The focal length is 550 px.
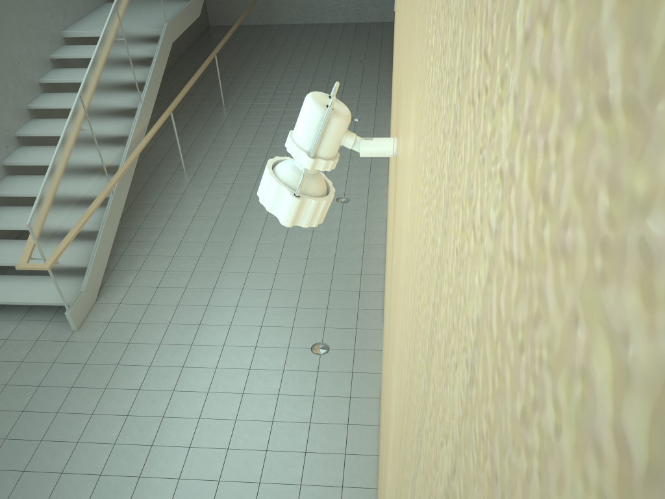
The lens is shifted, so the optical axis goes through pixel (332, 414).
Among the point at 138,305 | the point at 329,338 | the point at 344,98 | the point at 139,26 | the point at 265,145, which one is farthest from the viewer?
the point at 344,98

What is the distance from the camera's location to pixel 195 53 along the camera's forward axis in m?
12.4

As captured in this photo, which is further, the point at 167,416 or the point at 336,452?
the point at 167,416

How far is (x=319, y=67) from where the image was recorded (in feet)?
37.4

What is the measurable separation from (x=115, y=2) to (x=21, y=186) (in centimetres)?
234

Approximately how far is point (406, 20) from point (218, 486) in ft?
13.2

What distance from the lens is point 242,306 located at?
5.87 meters

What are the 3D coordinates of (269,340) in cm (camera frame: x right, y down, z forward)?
(-63, -74, 548)

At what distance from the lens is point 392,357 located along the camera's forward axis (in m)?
0.56

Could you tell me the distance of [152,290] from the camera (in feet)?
20.1

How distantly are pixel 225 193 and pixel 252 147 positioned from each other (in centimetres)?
158

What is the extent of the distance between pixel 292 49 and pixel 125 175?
8.05 meters

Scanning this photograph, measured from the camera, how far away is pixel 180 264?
6.48m

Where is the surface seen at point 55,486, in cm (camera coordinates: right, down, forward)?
(-218, 57, 434)

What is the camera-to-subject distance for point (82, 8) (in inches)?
328

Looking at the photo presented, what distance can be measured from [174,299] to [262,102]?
20.0 ft

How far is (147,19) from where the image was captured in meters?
7.07

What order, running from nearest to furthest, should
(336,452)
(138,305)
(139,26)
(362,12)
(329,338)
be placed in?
1. (336,452)
2. (329,338)
3. (138,305)
4. (139,26)
5. (362,12)

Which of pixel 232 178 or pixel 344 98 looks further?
pixel 344 98

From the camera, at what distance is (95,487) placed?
432 cm

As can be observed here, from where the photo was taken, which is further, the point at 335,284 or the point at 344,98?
the point at 344,98

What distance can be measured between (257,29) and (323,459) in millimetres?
13667

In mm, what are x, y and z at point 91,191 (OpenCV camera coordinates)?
(-2571, -2379, 5880)
